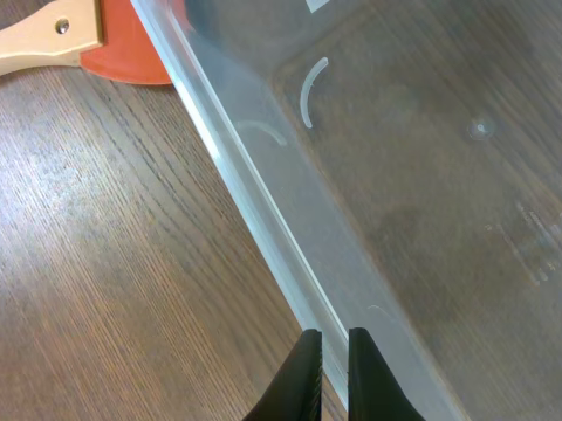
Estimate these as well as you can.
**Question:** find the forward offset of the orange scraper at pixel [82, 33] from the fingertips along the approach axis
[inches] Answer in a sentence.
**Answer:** The forward offset of the orange scraper at pixel [82, 33] from the gripper's fingertips along the approach axis is 6.8 inches.

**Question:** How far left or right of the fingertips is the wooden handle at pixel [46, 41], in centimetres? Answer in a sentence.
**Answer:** The left/right gap between the gripper fingers and the wooden handle at pixel [46, 41] measures 17.3 centimetres to the left.

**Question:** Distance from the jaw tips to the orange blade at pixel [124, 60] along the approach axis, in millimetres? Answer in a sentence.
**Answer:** Along the gripper's pointing direction, the orange blade at pixel [124, 60] lies ahead of the fingertips by 163 millimetres.

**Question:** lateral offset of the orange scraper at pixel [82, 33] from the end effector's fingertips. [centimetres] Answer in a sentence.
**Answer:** Measured left/right from the fingertips, the orange scraper at pixel [82, 33] sits 14.8 centimetres to the left.

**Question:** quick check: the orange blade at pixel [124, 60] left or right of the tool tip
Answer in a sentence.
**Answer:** Aligning the TCP with the orange blade at pixel [124, 60] requires a shift to the left.

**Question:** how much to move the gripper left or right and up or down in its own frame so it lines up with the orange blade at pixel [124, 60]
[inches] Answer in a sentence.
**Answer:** To center the orange blade at pixel [124, 60] on the tool axis, the gripper moves 4.8 inches to the left and 2.3 inches up.

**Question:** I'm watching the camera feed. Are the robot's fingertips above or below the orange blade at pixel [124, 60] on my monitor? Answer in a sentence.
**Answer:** The robot's fingertips appear below the orange blade at pixel [124, 60] in the picture.

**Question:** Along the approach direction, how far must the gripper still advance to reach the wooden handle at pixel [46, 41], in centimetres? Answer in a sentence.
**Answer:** The approach-axis offset between the TCP and the wooden handle at pixel [46, 41] is 17.6 centimetres.

